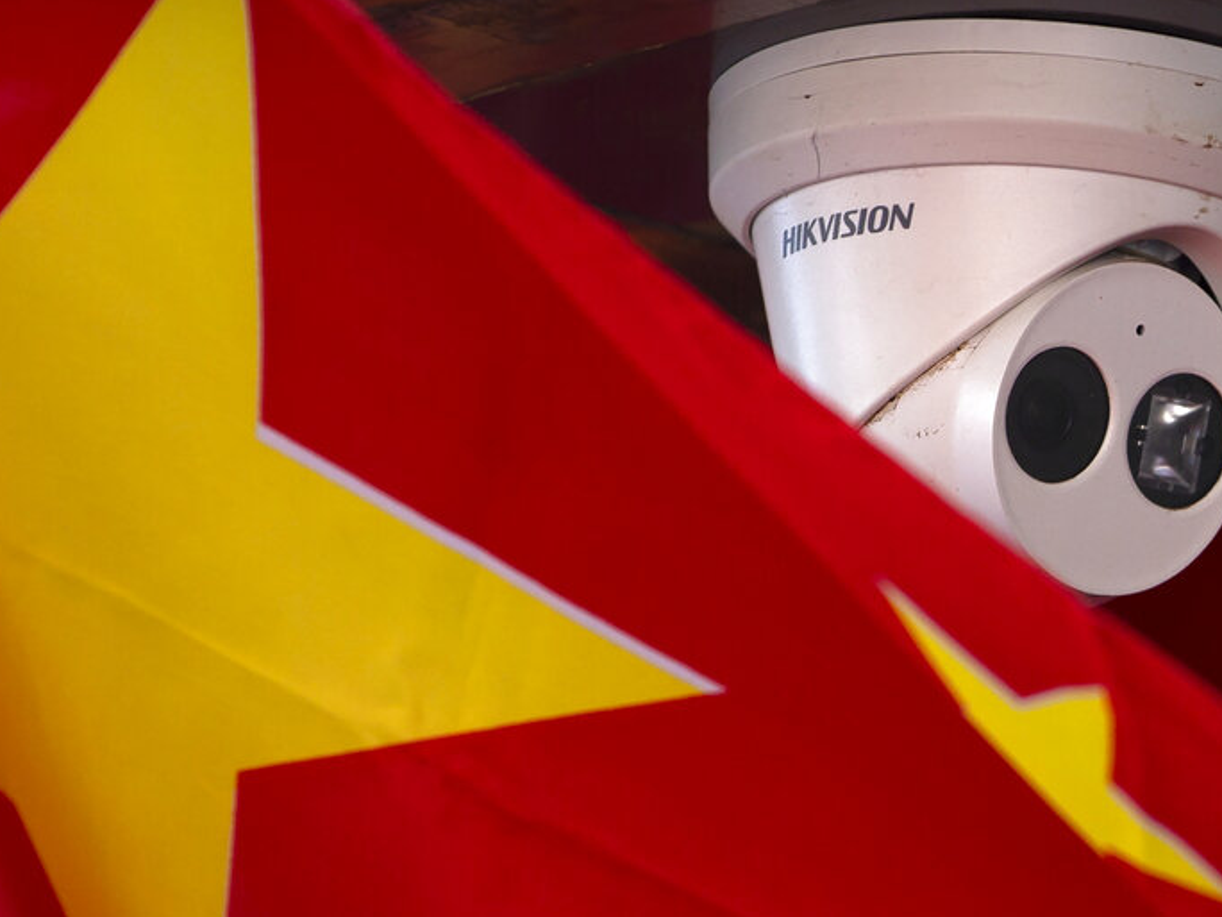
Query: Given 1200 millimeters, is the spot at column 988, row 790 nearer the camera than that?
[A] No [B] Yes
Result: [B]
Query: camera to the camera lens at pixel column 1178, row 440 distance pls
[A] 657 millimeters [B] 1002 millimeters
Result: [A]
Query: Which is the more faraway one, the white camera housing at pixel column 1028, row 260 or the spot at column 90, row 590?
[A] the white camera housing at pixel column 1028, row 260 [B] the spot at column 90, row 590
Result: [A]
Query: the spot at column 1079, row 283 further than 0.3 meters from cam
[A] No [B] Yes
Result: [B]
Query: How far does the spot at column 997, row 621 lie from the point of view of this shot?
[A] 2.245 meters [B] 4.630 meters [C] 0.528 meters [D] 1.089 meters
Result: [C]
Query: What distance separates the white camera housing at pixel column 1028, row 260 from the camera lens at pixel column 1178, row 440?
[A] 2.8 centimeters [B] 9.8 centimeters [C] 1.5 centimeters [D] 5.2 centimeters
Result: [D]
